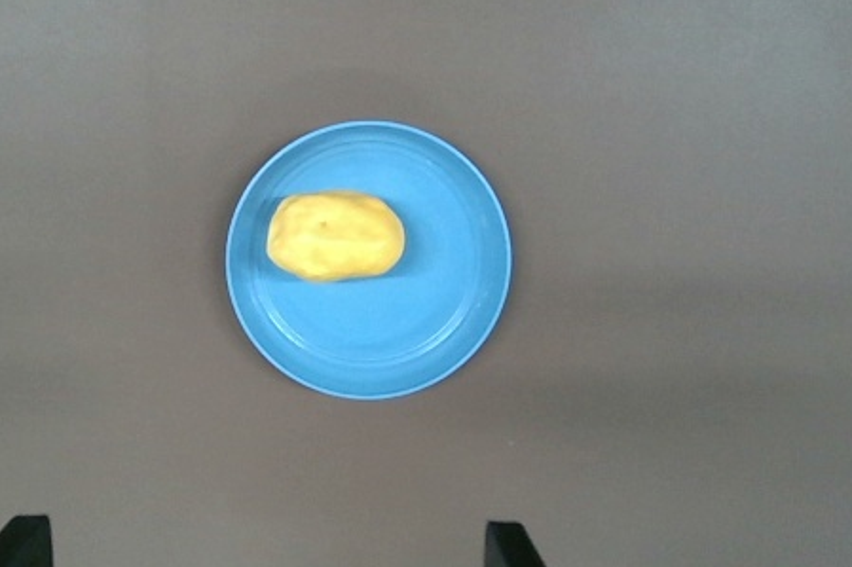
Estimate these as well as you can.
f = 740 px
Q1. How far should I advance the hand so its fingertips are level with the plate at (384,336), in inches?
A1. 15.0

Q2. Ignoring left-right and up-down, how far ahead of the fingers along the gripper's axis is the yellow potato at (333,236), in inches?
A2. 12.6

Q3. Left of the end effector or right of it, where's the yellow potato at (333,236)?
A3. right

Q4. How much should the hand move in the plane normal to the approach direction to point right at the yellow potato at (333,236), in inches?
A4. 0.8 to the right, then 1.7 up

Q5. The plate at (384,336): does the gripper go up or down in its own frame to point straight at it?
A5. down

